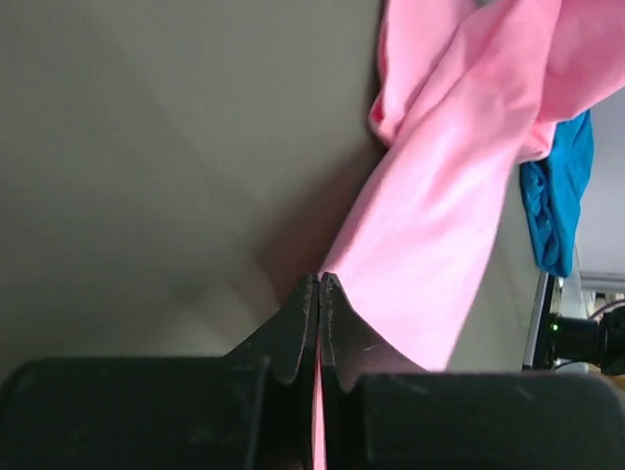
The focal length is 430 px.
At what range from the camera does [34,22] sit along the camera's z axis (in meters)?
0.107

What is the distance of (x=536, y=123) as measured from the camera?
39.5cm

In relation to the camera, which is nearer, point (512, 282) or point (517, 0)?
point (517, 0)

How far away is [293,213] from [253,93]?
0.172 feet

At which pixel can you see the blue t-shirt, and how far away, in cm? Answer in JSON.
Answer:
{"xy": [559, 194], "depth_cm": 54.2}

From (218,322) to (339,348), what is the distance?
0.276 feet

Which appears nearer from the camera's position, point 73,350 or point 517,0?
point 73,350

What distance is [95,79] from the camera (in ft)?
0.392

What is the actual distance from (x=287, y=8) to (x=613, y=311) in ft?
2.025

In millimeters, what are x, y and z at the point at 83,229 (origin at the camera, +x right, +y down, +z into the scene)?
(-63, -2, 118)

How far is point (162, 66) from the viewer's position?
13.6cm

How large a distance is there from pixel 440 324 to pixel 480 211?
8.3 cm

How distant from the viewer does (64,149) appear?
11.4 cm

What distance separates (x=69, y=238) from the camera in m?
0.115

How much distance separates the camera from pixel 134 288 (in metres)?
0.131

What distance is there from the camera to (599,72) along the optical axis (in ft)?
1.151

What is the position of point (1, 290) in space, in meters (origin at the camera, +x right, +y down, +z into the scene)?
(-0.075, 0.013, 0.104)

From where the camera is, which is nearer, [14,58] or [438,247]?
[14,58]
